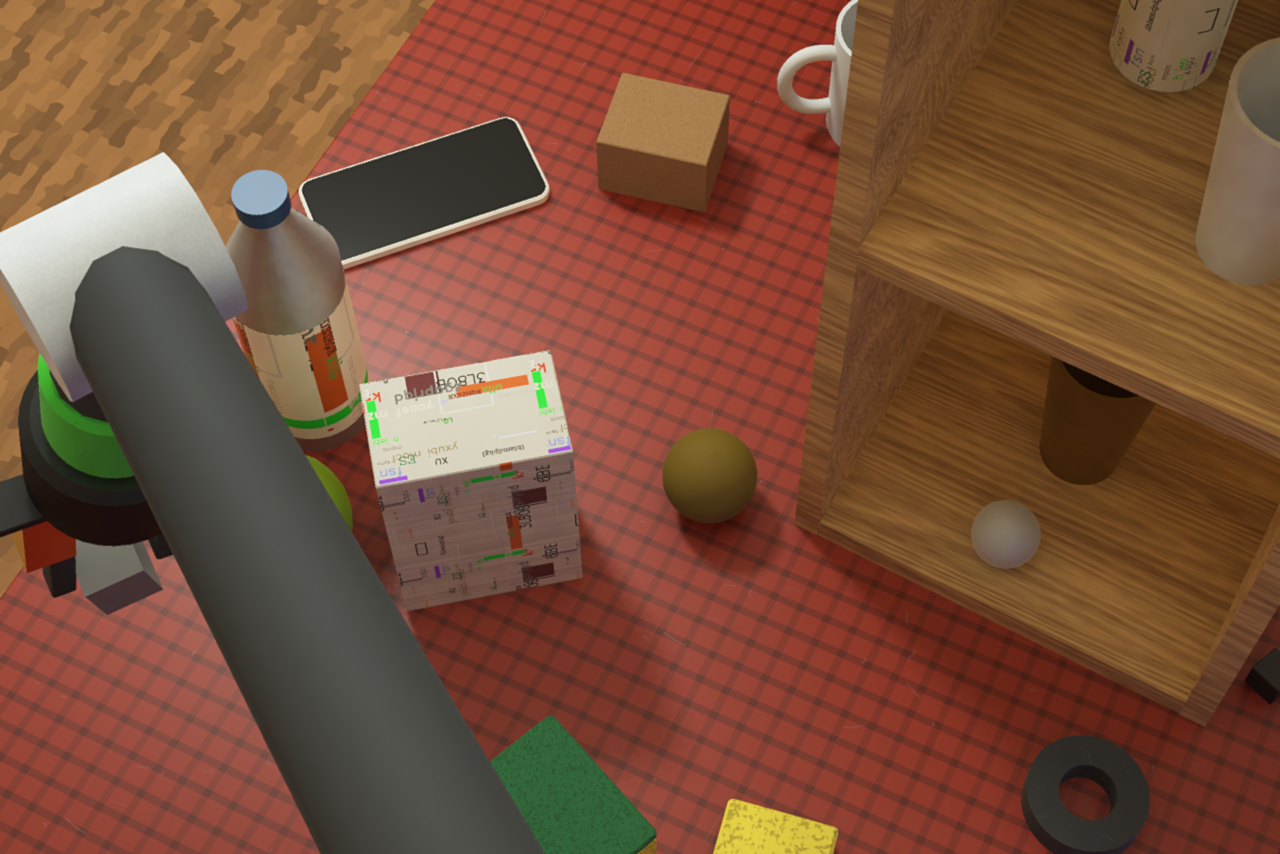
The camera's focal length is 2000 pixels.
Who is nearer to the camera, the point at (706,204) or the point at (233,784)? the point at (233,784)
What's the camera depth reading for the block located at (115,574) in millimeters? 892 mm
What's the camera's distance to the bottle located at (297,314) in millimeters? 1112 mm
